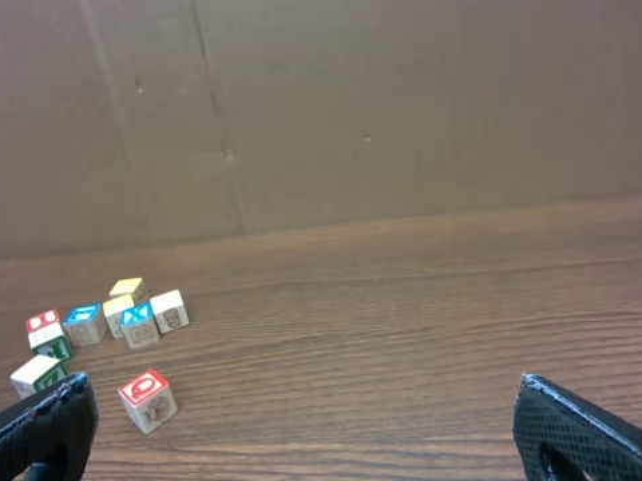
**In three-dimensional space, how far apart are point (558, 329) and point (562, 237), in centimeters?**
18.1 centimeters.

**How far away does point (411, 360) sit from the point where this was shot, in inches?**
14.5 inches.

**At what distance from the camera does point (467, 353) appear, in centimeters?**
36.7 centimeters.

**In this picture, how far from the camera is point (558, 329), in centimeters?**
37.8 centimeters.

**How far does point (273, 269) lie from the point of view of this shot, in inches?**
21.4 inches.

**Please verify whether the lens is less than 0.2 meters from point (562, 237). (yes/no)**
No.

